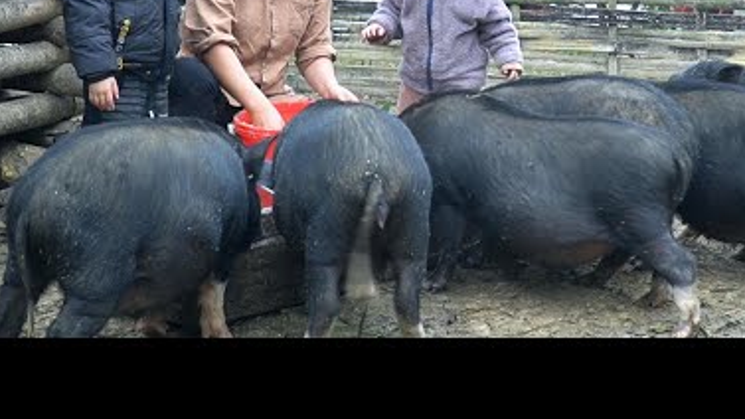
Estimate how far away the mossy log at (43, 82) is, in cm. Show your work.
Endpoints: (12, 83), (83, 89)
Real size ≈ 37.1 cm
Size in the image = √((83 − 12)² + (89 − 83)²) = 71 px
Focal length ≈ 1100 px
Depth = focal length × real size ÷ size in the image = 1100 × 37.1 ÷ 71 = 574.8 cm
